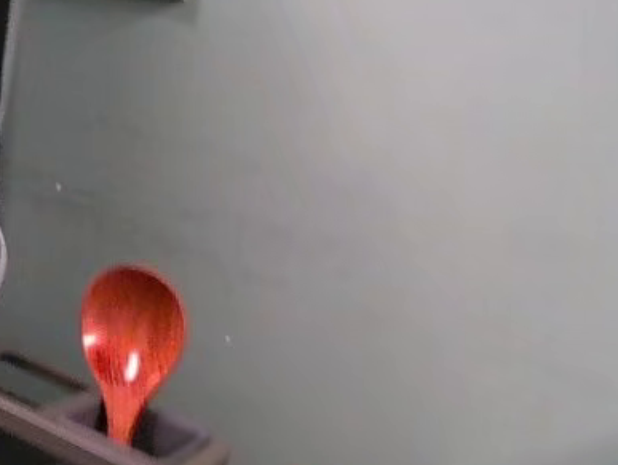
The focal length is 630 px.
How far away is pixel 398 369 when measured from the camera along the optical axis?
0.834 meters

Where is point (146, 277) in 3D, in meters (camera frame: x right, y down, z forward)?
(-0.087, 0.024, 0.328)

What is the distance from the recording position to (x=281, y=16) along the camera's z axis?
0.849 meters

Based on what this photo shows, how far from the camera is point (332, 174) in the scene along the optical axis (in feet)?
2.771

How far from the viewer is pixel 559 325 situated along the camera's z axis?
78.1cm

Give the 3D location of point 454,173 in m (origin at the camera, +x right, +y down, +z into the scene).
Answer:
(0.179, -0.072, 0.805)

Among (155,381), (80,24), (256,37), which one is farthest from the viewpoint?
(80,24)

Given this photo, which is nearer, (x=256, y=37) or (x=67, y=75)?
(x=256, y=37)

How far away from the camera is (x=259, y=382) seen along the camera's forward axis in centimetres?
88.6

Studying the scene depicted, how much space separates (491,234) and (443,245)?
2.31 inches

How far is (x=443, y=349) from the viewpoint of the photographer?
2.685 ft

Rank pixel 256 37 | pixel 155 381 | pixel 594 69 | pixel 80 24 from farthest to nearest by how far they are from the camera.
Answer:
1. pixel 80 24
2. pixel 256 37
3. pixel 594 69
4. pixel 155 381

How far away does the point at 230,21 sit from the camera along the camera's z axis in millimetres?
868

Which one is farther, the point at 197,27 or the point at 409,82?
the point at 197,27

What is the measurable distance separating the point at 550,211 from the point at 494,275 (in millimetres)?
99

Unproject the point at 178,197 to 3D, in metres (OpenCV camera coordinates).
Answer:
(-0.189, -0.050, 0.903)

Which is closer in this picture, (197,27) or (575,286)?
(575,286)

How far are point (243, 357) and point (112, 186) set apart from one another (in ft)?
1.053

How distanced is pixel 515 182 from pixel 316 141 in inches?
9.95

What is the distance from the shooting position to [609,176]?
76.2 cm

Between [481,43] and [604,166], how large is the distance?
0.204 m

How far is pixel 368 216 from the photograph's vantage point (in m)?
0.835
